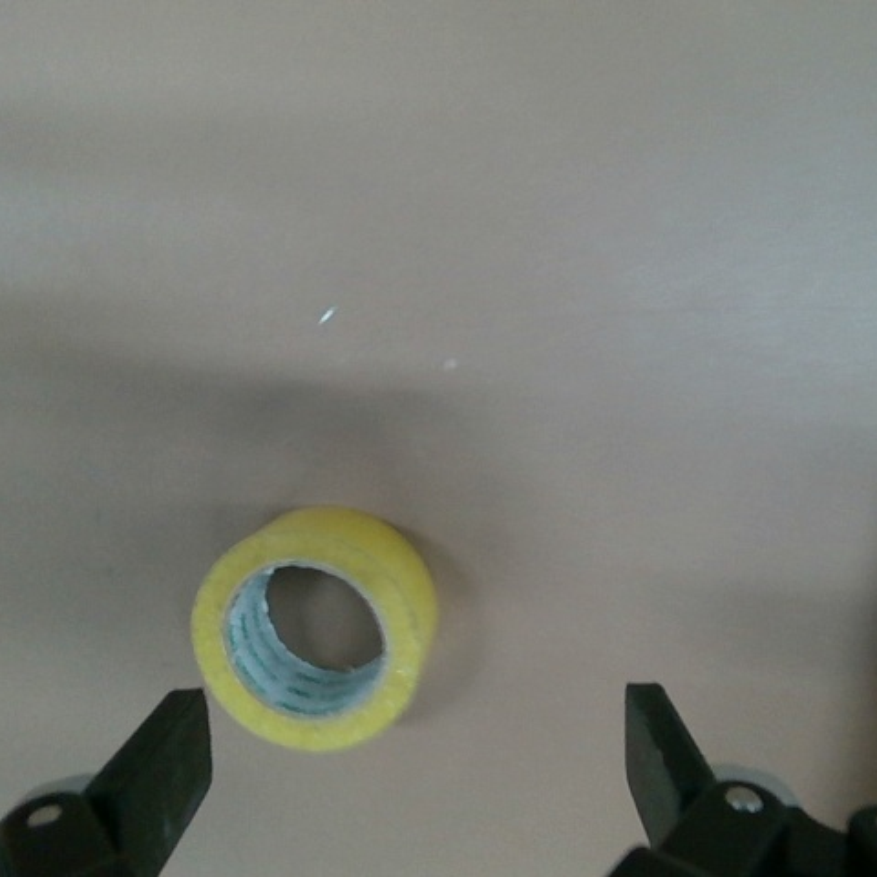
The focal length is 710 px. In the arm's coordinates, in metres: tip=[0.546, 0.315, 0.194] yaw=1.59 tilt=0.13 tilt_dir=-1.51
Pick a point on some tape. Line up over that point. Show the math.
Tape: at (300, 704)
Going straight down, the gripper lands at: (487, 520)
Offset right in the image ≈ -0.083 m
Offset up in the image ≈ -0.078 m
Image right, in the arm's axes = (cos(yaw), sin(yaw)) = (cos(1.59), sin(1.59)) = (-0.019, 1.000)
Image up, in the arm's axes = (-sin(yaw), cos(yaw)) = (-1.000, -0.019)
Move = offset right * image right + offset up * image up = -0.083 * (-0.019, 1.000) + (-0.078) * (-1.000, -0.019) = (0.080, -0.082) m
Goal = tip + move = (0.546, 0.315) + (0.080, -0.082) = (0.626, 0.233) m
Length of the move = sqrt(0.080^2 + (-0.082)^2) = 0.115 m
Lined up before the move (within 0.02 m)? 0.115 >= 0.02, so no
